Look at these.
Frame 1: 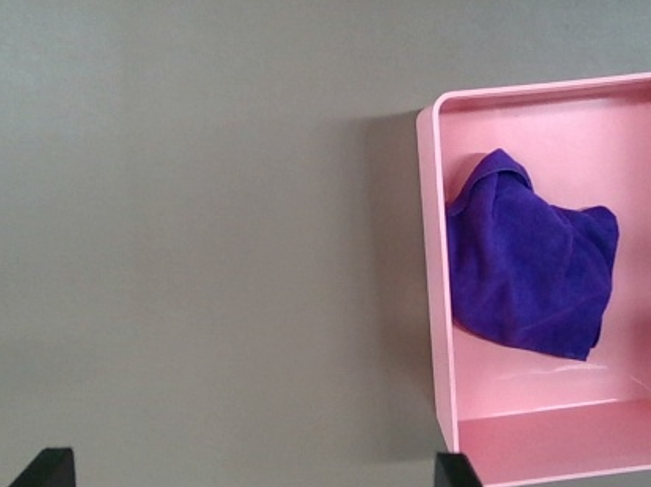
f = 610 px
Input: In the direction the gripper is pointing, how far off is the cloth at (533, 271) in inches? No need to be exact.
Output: approximately 15 inches
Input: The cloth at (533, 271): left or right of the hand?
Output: right
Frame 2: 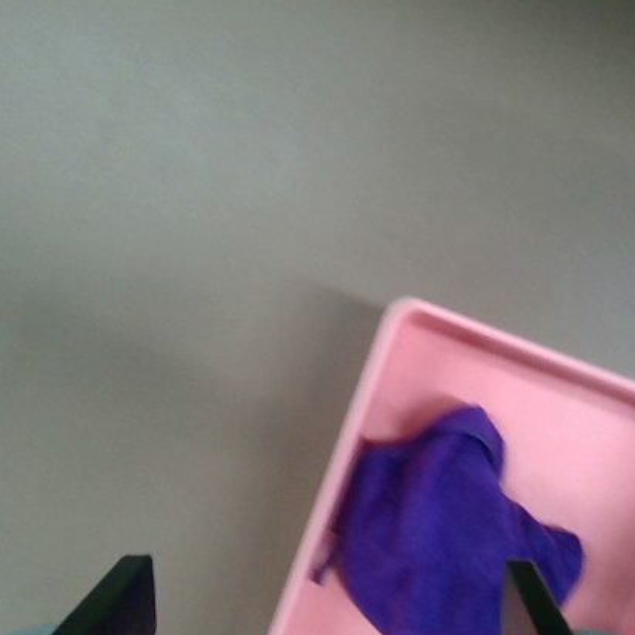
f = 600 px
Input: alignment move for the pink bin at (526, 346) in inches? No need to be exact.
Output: 4 inches right; 2 inches up
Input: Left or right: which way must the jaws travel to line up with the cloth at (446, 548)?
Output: right
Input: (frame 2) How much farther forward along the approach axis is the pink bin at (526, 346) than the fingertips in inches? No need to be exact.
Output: approximately 6 inches
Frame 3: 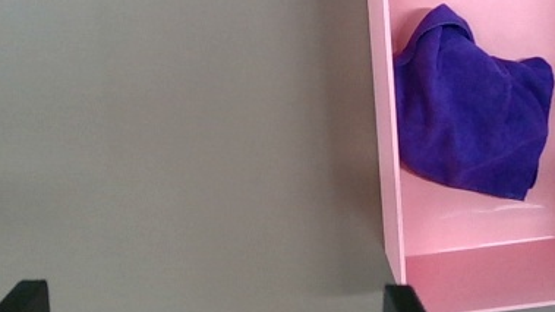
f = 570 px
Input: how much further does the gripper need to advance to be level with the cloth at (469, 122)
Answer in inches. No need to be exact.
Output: approximately 15 inches
